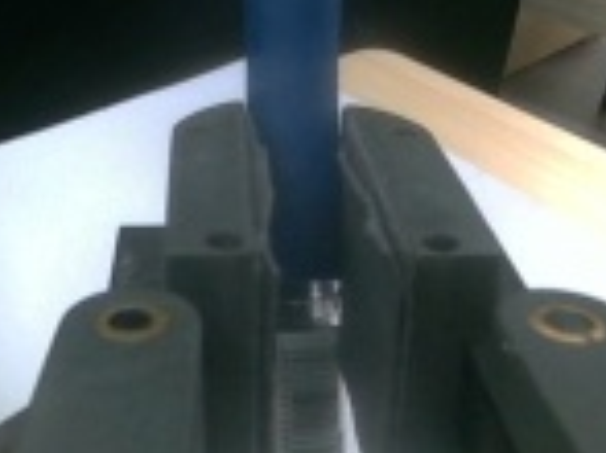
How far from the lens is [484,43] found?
1347mm

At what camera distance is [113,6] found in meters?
0.90

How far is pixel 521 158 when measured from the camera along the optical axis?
1.769ft

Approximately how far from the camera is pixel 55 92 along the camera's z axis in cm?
90.2

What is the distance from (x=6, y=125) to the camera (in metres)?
0.88

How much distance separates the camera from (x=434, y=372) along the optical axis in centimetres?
7.8

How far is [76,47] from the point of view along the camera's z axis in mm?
895

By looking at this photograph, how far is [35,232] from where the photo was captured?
0.45 m

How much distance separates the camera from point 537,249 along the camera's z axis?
432 millimetres
